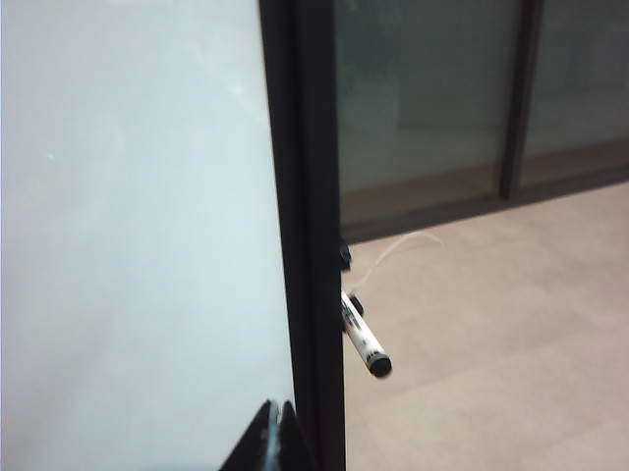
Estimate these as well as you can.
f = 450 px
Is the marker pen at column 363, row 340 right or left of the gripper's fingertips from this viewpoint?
right

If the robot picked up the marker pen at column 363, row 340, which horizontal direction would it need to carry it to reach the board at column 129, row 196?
left

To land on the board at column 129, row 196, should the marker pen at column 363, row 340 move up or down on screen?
up

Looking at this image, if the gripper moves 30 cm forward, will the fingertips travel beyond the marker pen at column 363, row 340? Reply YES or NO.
YES

